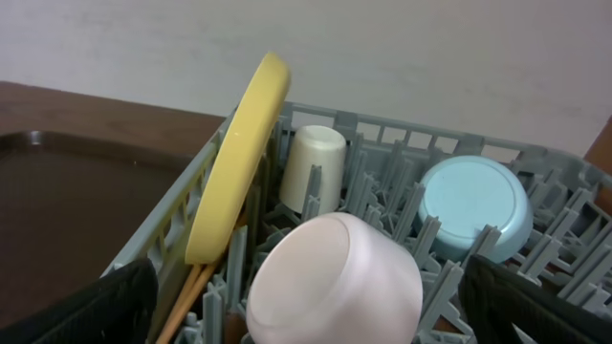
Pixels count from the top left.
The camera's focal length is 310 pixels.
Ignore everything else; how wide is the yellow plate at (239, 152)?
Approx. 1.0 inches.

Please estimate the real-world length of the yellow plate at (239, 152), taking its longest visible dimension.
Approx. 5.9 inches.

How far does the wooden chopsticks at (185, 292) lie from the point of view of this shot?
Approx. 9.5 inches.

